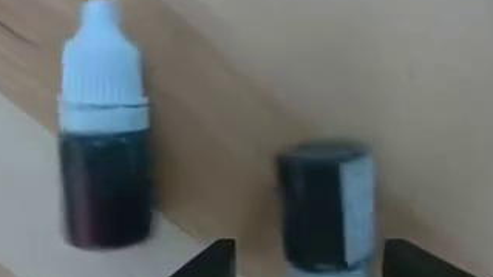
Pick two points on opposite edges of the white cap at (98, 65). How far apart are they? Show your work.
True size: about 1.5 cm
Opposite edges: (62, 65), (141, 65)
Size in the image = 141 - 62 = 79 px
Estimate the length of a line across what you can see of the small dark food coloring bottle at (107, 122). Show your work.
True size: about 1.7 cm
Opposite edges: (61, 125), (149, 121)
Size in the image = sqrt((149 - 61)^2 + (125 - 121)^2) = 88 px
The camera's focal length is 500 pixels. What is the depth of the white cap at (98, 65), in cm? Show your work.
Depth = focal length * true size / size in the image = 500 * 1.5 / 79 = 9.5 cm
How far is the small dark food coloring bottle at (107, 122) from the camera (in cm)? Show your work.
Depth = focal length * true size / size in the image = 500 * 1.7 / 88 = 9.7 cm
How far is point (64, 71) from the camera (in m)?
0.111
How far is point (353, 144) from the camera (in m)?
0.109
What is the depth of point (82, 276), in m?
0.122
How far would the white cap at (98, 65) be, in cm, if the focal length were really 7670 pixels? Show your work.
Depth = focal length * true size / size in the image = 7670 * 1.5 / 79 = 145.6 cm
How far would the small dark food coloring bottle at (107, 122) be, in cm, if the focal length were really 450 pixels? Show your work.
Depth = focal length * true size / size in the image = 450 * 1.7 / 88 = 8.7 cm
